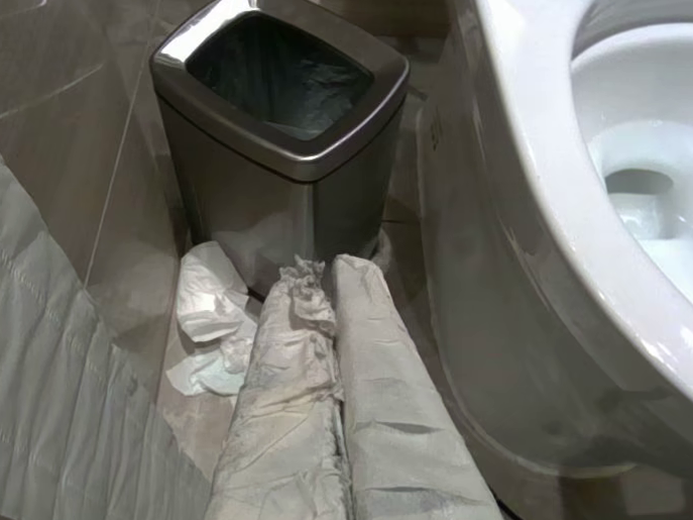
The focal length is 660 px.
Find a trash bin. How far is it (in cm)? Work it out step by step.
Location: (280, 87)
Edges: (173, 159), (401, 102)
Span in the image = √((401 - 173)² + (159 - 102)²) = 235 px
Real span ≈ 24.2 cm
Depth = focal length × real span / span in the image = 660 × 24.2 / 235 = 68.0 cm
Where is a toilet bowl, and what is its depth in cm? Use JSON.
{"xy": [661, 127], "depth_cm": 58.7}
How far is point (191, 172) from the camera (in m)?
0.703
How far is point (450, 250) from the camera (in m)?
0.767
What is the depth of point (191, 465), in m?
0.530
